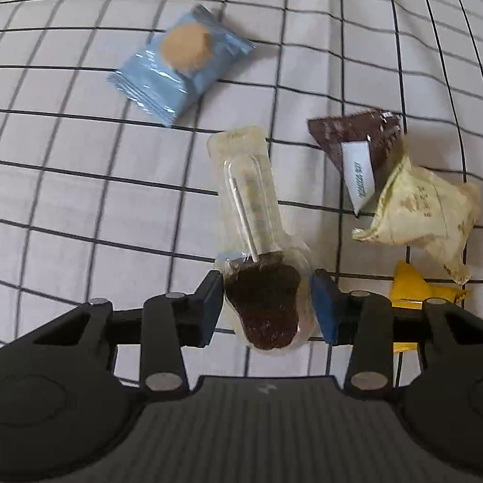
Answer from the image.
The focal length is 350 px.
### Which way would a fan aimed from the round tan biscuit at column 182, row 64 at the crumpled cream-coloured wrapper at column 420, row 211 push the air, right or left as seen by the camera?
Right.

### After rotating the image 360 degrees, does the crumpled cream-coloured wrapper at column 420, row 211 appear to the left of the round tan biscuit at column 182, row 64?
No.

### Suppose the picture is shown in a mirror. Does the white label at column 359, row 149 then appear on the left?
Yes.

